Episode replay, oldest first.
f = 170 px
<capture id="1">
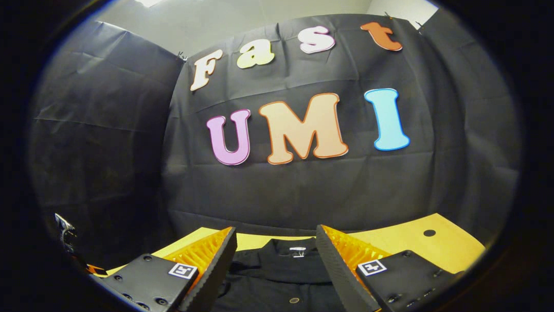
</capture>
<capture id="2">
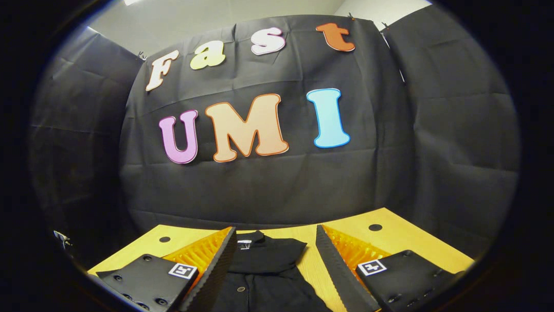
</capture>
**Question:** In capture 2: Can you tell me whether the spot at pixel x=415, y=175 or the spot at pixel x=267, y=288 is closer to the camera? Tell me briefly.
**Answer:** Closer: the spot at pixel x=267, y=288

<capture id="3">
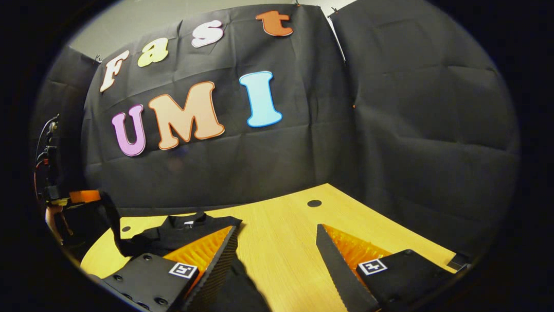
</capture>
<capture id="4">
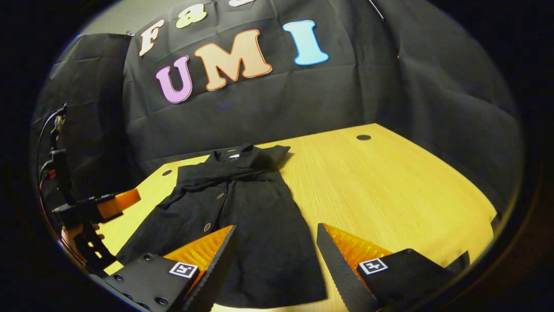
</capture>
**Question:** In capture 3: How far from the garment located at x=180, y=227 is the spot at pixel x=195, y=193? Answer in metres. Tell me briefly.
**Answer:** About 0.275 meters, straight-line.

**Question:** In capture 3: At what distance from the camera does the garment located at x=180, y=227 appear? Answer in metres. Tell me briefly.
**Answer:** Roughly 0.483 meters from the viewpoint.

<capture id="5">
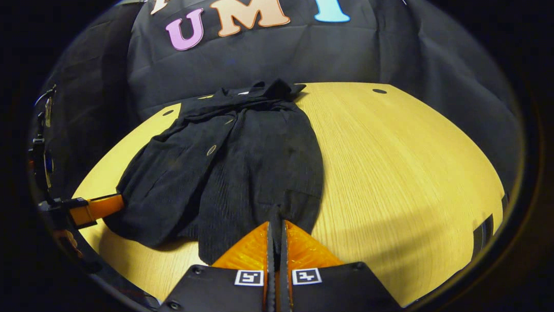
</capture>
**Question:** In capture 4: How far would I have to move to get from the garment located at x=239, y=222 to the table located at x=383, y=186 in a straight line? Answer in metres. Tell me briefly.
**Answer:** Around 0.286 meters.

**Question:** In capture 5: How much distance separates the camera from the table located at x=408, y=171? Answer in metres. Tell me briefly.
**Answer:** The table located at x=408, y=171 sits about 0.174 meters away.

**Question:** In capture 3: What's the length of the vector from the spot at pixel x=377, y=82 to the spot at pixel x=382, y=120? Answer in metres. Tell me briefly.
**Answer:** I'd say 0.222 meters.

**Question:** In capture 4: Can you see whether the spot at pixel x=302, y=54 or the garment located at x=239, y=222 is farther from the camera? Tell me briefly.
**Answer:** The spot at pixel x=302, y=54 lies farther out.

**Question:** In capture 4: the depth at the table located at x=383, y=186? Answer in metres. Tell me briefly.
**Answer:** Approximately 0.283 meters.

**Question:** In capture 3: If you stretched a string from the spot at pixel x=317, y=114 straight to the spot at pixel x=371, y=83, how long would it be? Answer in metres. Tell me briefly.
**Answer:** approx 0.353 meters

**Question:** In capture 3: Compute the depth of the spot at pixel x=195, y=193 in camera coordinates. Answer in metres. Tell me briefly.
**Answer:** 0.740 meters.

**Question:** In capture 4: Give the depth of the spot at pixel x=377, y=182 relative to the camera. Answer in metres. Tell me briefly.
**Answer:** Its depth is about 0.302 meters.

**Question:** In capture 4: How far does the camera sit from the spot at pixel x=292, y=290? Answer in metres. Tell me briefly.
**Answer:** The spot at pixel x=292, y=290 sits about 0.137 meters away.

